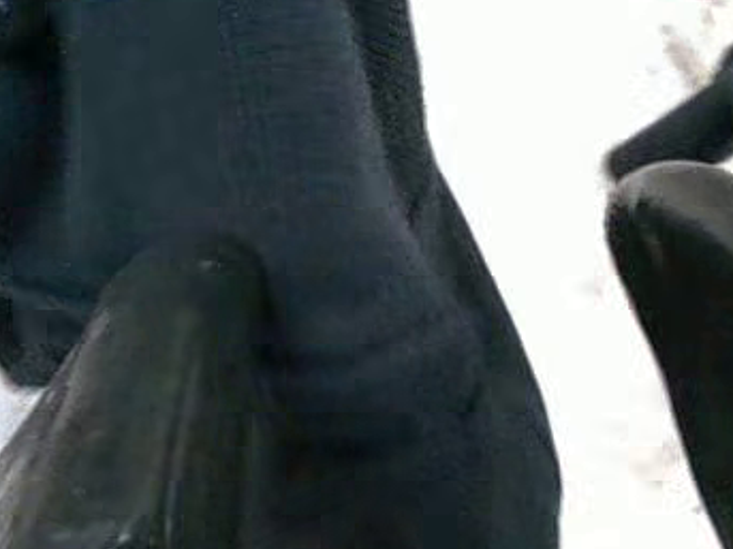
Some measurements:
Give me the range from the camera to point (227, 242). Approximately 3.4 inches.
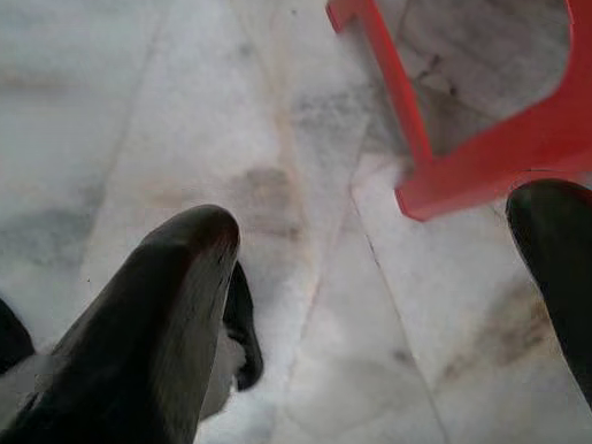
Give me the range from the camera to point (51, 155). Approximately 24.5 inches.
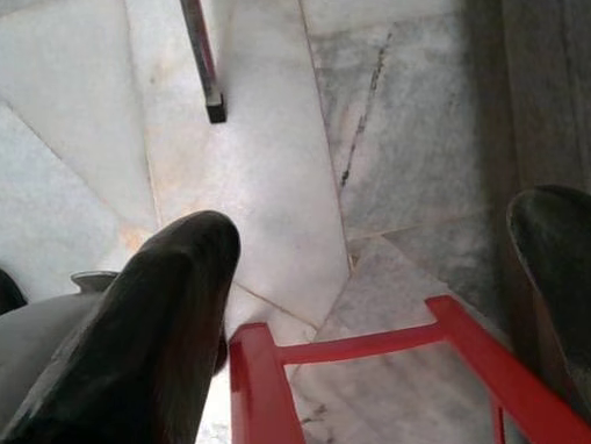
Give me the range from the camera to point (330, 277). Approximately 25.5 inches.
